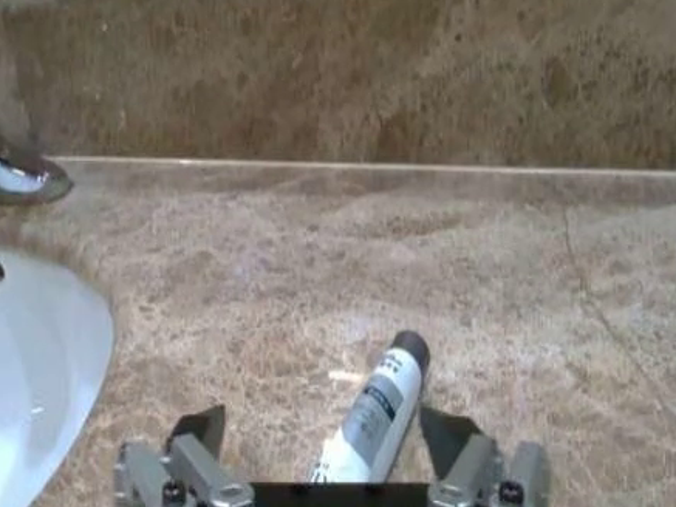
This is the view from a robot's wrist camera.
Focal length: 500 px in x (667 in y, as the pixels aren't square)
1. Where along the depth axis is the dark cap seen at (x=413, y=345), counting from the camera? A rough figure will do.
25 cm.
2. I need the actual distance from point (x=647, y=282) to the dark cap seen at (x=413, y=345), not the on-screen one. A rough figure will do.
17 cm.
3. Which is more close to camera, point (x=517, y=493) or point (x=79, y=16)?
Point (x=517, y=493).
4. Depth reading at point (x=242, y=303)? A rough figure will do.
32 cm.
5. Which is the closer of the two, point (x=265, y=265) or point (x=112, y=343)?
Point (x=112, y=343).
